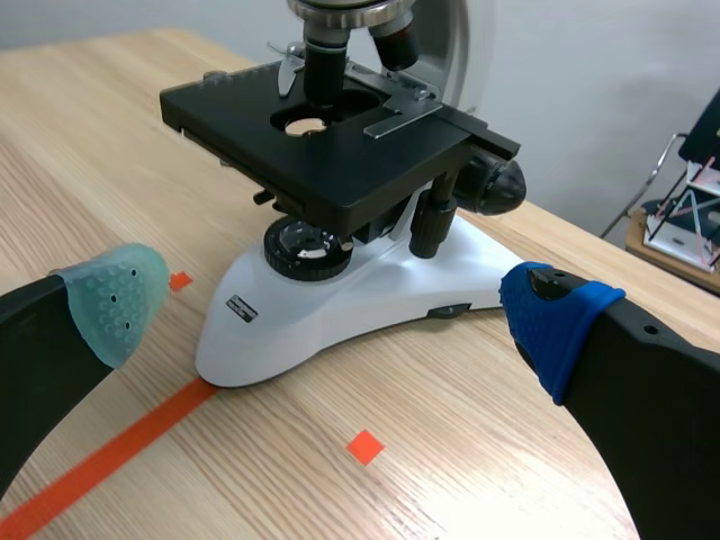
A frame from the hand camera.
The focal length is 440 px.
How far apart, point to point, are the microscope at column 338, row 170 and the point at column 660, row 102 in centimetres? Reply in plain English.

My estimate is 132.8 cm.

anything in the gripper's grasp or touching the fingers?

No, the gripper isn't holding anything.

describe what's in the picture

A black and white microscope stands on a light wood table marked with orange-red tape, with two black gripper fingers, one tipped in pale teal and the other in blue, reaching in from the sides.

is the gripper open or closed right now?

The gripper is open, with its two fingers spread wide apart.

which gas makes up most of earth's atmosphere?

Nitrogen

